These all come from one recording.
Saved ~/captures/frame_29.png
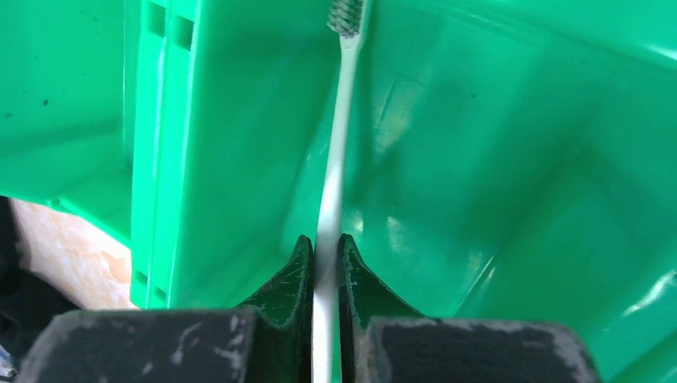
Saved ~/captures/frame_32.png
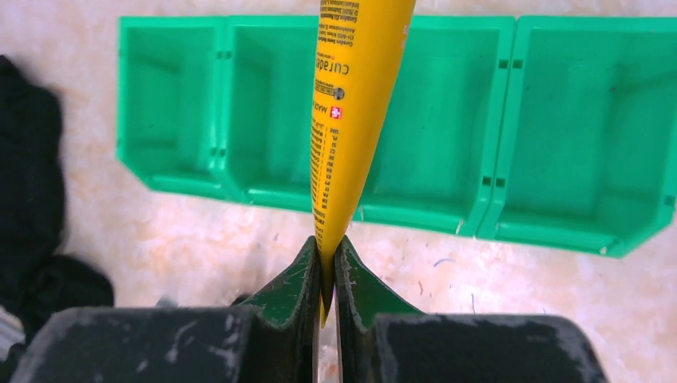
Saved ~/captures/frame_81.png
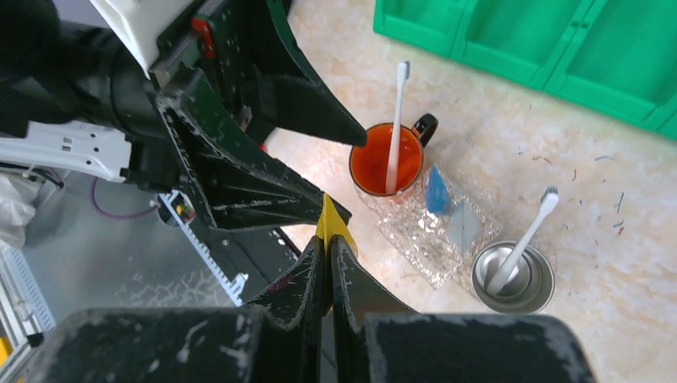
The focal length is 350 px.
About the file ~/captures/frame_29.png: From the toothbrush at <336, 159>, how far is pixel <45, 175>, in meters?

Measured point to point, the toothbrush at <336, 159> and pixel <45, 175> are 0.154 m apart.

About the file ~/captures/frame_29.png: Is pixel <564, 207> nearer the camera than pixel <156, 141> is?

no

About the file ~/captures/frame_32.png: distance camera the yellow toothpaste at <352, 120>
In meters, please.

From the lens, the yellow toothpaste at <352, 120> is about 0.105 m away.

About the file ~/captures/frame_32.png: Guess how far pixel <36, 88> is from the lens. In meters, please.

From the lens, pixel <36, 88> is about 0.450 m away.

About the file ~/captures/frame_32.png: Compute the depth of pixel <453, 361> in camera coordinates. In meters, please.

Pixel <453, 361> has a depth from the camera of 0.030 m.

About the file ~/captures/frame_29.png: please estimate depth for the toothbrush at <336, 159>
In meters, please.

Seen from the camera, the toothbrush at <336, 159> lies at a depth of 0.133 m.

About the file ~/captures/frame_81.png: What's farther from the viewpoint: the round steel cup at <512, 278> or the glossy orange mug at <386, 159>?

Checking the round steel cup at <512, 278> against the glossy orange mug at <386, 159>, the farther from the camera turns out to be the glossy orange mug.

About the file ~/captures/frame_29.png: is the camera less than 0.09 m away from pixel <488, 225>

no

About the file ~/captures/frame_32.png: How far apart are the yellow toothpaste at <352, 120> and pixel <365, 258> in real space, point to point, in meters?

The estimated distance from pixel <365, 258> to the yellow toothpaste at <352, 120> is 0.292 m.

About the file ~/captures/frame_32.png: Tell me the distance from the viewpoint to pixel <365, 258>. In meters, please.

The camera's distance to pixel <365, 258> comes out to 0.380 m.

